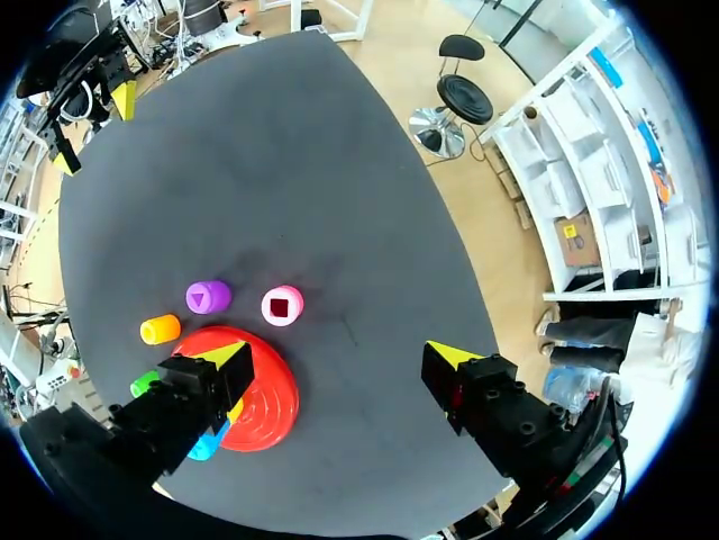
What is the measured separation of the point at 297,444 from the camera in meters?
0.240

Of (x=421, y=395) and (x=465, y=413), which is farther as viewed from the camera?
(x=421, y=395)

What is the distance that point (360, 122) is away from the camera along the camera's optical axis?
289 mm

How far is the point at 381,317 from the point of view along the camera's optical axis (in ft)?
0.879

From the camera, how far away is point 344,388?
10.04 inches

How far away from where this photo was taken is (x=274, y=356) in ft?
0.797

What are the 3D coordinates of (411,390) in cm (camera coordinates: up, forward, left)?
(-16.3, 26.3, -8.3)

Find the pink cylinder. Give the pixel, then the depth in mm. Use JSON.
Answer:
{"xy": [282, 306], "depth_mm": 218}

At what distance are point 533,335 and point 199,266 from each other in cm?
166.0

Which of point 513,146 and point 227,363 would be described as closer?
point 227,363

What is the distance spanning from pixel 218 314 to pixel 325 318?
5.02 inches

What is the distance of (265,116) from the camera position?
27.6 centimetres

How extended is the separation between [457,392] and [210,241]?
11.18 inches

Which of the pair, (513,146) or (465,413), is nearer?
(465,413)

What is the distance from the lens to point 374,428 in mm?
253

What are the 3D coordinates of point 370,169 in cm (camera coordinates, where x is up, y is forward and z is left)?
(11.8, 28.4, -3.0)

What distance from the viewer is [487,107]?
2.566ft

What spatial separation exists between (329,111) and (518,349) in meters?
1.513
